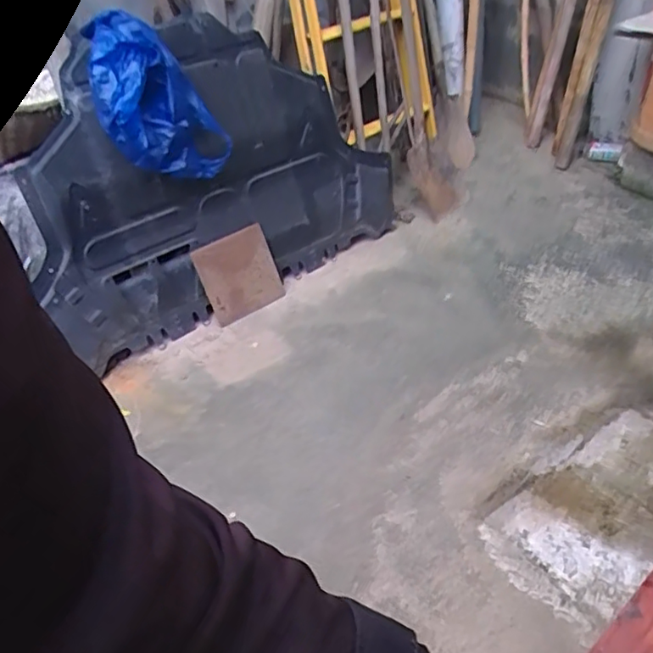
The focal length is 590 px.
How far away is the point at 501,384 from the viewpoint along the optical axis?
1.41 m

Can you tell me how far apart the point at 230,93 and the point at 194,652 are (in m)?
1.42

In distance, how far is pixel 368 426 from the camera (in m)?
1.35

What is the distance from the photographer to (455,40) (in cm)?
176.6

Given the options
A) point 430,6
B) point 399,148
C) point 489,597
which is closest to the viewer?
point 489,597

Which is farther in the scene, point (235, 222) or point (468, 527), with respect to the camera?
point (235, 222)

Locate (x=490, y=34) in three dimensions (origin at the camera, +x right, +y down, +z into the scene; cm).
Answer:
(56.5, -100.5, 204.2)

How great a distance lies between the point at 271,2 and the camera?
1708 mm

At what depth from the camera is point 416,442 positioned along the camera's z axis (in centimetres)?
129.2

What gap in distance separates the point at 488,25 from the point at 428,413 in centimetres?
144.0

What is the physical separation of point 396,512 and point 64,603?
3.354ft

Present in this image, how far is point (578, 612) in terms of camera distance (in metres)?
1.00

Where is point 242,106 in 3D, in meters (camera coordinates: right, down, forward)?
(-0.211, -0.550, 1.489)

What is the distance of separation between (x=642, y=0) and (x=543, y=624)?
158.3cm

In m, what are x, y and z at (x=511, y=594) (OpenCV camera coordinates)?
(0.330, 0.477, 1.039)

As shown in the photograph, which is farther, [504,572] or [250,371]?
[250,371]

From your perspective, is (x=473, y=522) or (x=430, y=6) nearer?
(x=473, y=522)

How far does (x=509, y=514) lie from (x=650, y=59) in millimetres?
1183

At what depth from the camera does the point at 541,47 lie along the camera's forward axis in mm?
1768

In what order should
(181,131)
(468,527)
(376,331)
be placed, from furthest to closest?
1. (376,331)
2. (181,131)
3. (468,527)

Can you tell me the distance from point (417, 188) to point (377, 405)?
0.81m

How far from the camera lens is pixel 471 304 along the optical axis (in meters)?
1.59

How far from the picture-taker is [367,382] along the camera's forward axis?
4.756 feet
